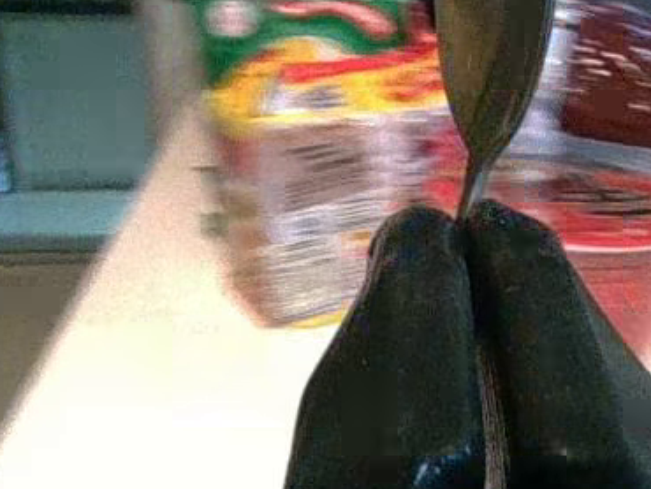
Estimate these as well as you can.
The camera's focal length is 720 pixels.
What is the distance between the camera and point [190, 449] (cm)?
29.8cm
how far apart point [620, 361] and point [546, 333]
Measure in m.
0.007m
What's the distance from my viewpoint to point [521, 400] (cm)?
6.2cm
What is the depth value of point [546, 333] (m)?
0.067m
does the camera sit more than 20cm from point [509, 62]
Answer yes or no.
no
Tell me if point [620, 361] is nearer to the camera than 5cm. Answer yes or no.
no
